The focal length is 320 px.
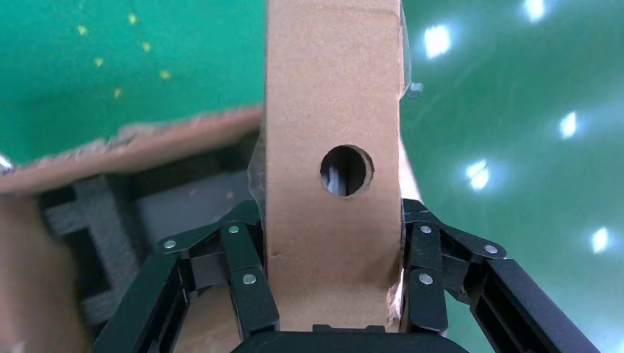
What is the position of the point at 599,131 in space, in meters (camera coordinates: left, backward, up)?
(-0.633, -0.706, 0.109)

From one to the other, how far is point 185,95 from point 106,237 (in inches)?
9.37

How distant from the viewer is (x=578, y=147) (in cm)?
69.7

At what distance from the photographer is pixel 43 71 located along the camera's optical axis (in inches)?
17.95

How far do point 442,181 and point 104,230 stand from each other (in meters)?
0.576

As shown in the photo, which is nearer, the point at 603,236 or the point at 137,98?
the point at 137,98

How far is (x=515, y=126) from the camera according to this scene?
66.5cm

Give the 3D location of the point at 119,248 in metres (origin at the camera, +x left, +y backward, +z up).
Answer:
(0.250, -0.410, -0.089)

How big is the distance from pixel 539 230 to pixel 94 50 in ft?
2.929

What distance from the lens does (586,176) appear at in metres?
0.705

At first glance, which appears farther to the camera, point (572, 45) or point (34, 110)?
point (572, 45)

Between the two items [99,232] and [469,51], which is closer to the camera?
[99,232]

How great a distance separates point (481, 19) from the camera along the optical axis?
2.096 ft

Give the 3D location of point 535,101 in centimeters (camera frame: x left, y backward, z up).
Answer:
(-46.7, -67.2, 16.7)

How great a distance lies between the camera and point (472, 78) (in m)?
0.641

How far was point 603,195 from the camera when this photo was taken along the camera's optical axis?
71.7 centimetres

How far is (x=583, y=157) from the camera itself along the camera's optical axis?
2.300 feet

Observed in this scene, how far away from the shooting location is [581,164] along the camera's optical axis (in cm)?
70.1

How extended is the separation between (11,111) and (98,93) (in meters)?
0.112

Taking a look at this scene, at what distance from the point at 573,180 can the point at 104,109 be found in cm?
91.9

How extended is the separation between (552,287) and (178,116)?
2.753 ft
